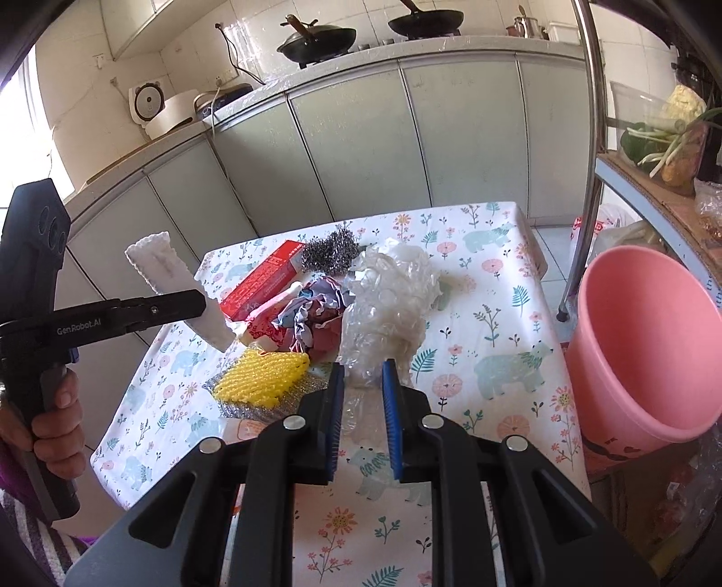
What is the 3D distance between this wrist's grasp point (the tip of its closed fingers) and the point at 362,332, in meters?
0.02

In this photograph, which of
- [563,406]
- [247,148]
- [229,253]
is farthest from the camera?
[247,148]

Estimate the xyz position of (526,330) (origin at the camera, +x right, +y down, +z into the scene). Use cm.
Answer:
(13.7, 2.6, 20.1)

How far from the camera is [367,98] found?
74.2cm

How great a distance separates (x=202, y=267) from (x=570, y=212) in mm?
1288

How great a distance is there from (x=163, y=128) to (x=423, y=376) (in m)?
1.52

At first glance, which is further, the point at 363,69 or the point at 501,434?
the point at 363,69

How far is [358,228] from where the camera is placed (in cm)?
37.3

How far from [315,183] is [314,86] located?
38.9 cm

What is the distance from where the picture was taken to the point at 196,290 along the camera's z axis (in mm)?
167

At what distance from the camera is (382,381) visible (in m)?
0.11

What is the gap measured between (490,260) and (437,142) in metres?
0.75

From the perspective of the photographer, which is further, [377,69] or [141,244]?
[377,69]

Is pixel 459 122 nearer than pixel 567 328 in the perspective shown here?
No

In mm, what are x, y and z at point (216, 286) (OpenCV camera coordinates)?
(-232, -19, 399)

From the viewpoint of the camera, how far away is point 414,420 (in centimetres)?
8.1

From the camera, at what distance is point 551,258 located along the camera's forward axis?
34.21 inches

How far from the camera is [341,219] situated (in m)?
1.11

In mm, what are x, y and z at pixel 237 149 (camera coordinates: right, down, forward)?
(-497, -592, 910)

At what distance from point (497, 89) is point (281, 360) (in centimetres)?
98.3

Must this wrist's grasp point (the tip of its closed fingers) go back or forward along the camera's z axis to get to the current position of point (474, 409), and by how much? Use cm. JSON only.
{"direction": "forward", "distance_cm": 4.6}

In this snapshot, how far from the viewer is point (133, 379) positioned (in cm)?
28.6

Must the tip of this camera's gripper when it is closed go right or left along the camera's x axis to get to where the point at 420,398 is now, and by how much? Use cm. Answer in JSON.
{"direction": "right", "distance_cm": 2.0}

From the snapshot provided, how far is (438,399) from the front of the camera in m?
0.19

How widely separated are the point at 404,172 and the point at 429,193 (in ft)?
0.42

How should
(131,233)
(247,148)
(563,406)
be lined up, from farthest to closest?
1. (247,148)
2. (131,233)
3. (563,406)

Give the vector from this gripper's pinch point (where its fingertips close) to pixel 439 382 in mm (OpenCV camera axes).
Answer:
(58, 28, 70)
